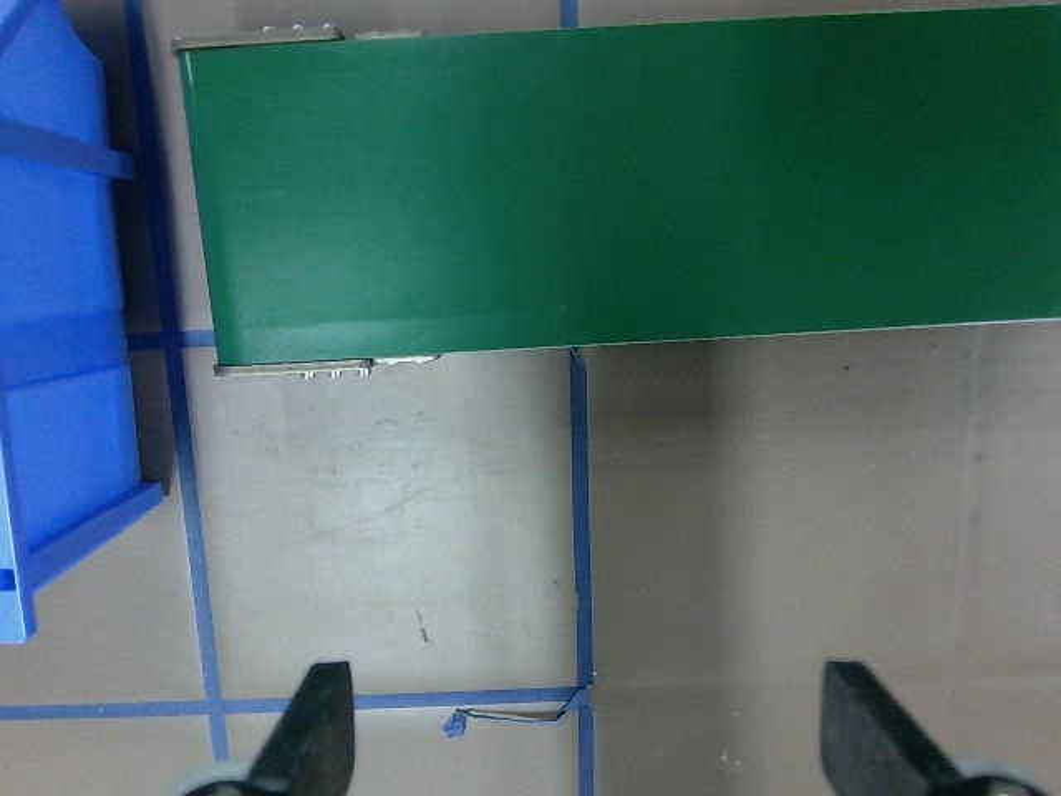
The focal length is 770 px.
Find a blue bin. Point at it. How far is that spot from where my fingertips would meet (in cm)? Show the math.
Where the fingertips would meet: at (594, 676), depth ≈ 16.0 cm
Blue bin: at (72, 490), depth ≈ 39.1 cm
Forward = object depth - fingertip depth = 39.1 - 16.0 = 23.1 cm
Right of the fingertips ≈ -24.8 cm
Down from the fingertips ≈ -1.2 cm
Straight-line distance = √(forward² + right² + down²) = √(23.1² + (-24.8)² + (-1.2)²) = 33.9 cm
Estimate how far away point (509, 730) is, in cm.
50.3
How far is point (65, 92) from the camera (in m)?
0.38
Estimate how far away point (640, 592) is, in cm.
48.7
